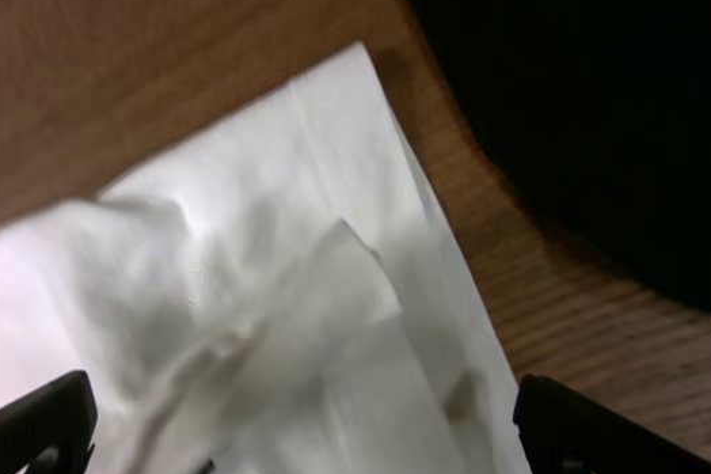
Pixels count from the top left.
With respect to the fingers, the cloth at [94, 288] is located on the left.
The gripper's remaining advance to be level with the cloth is 5.9 cm.
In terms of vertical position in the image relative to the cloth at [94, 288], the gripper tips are further down.
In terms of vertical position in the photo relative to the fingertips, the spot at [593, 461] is further down.
